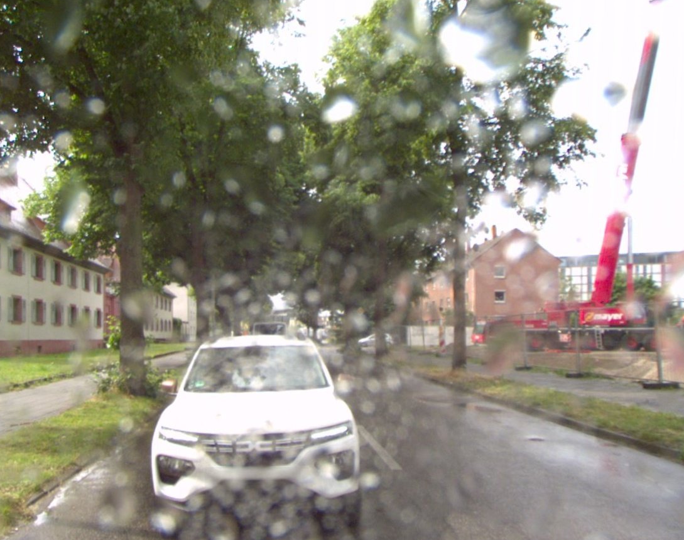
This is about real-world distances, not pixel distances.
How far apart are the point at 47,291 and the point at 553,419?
34579 millimetres

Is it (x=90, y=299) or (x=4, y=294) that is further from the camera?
(x=90, y=299)

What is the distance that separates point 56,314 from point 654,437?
37546 millimetres

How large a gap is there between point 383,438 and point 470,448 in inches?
49.4

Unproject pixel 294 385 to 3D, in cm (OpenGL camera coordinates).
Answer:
(-52, -119, -575)

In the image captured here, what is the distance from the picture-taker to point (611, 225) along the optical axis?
49.3 meters

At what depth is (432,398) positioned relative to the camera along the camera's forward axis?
14.2 metres

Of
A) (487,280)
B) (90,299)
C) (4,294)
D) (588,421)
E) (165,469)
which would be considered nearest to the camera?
(165,469)

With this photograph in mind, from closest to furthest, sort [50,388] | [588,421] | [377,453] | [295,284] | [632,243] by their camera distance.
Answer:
[377,453] < [588,421] < [50,388] < [632,243] < [295,284]

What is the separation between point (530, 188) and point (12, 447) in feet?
54.8

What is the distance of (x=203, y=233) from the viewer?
2241cm

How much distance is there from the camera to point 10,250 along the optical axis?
30942 millimetres

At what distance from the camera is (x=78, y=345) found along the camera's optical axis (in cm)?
4130

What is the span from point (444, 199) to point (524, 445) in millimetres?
20168

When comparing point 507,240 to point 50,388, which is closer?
point 50,388

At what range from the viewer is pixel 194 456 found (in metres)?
3.74

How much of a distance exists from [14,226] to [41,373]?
1893 centimetres

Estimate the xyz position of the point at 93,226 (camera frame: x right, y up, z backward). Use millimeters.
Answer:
(-9489, 1642, -20775)

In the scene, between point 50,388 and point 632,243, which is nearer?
point 50,388

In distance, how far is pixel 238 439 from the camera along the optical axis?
3.93m

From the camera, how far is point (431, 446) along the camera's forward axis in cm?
814

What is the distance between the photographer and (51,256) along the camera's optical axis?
37.0m

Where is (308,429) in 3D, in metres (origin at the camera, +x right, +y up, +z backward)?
(-0.28, -1.19, -4.13)
